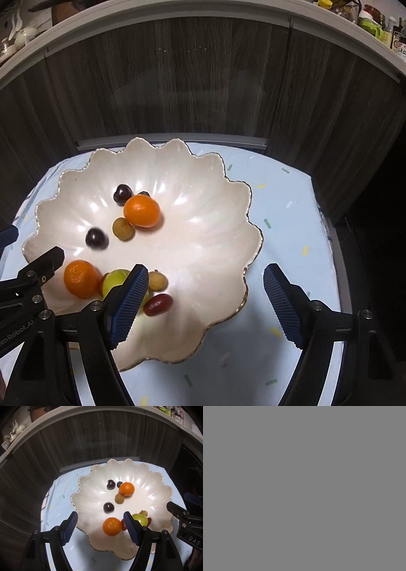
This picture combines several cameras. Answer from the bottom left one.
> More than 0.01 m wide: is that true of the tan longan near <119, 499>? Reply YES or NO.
YES.
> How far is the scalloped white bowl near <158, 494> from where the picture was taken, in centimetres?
20.3 cm.
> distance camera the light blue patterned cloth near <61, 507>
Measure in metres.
0.240 m.
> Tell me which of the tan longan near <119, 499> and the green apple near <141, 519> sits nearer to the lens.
The green apple.
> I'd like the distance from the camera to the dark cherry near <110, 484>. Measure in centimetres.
24.6 cm.
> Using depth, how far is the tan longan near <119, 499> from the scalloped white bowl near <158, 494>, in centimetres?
13.7 cm.
